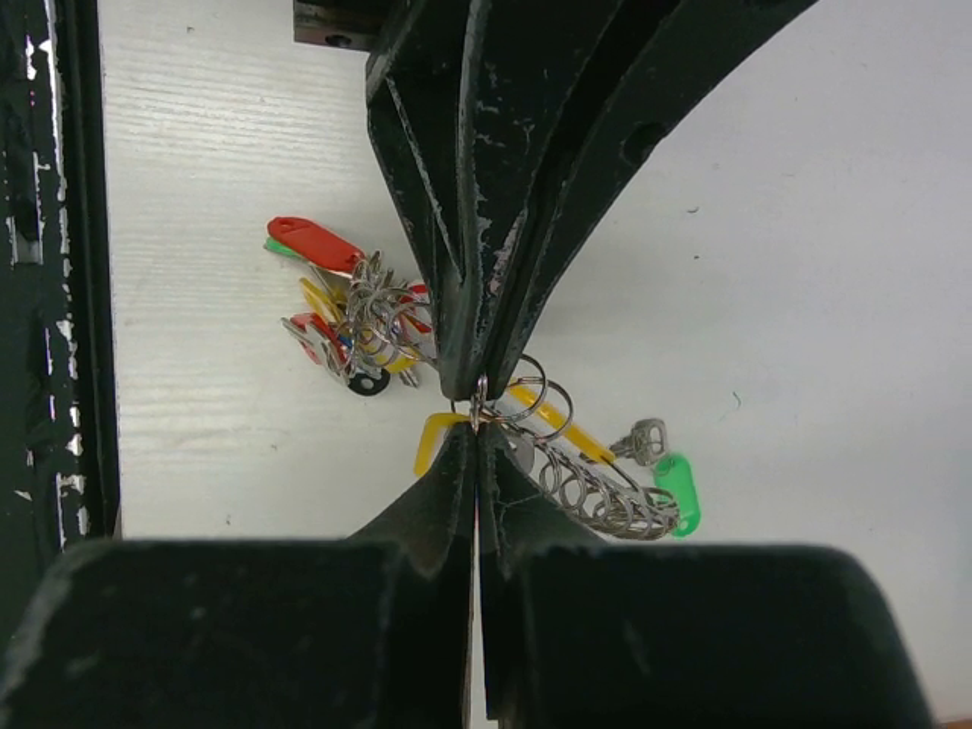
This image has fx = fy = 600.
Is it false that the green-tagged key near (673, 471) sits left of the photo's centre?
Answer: yes
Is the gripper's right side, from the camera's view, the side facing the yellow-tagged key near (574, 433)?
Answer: yes
